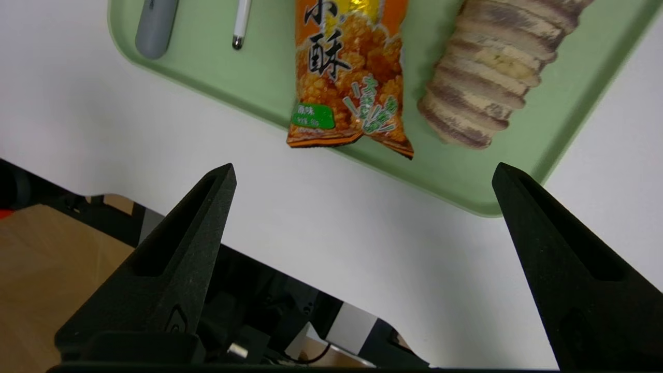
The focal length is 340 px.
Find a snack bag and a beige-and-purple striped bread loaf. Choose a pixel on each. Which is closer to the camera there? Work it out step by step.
Snack bag: at (348, 106), depth ≈ 22.4 cm
Beige-and-purple striped bread loaf: at (509, 32), depth ≈ 20.0 cm
Comparison: 20.0 < 22.4
Closer: beige-and-purple striped bread loaf
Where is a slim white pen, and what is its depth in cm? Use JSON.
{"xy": [235, 38], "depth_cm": 27.0}
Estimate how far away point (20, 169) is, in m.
0.39
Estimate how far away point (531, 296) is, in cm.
29.1
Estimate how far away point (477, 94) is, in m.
0.21
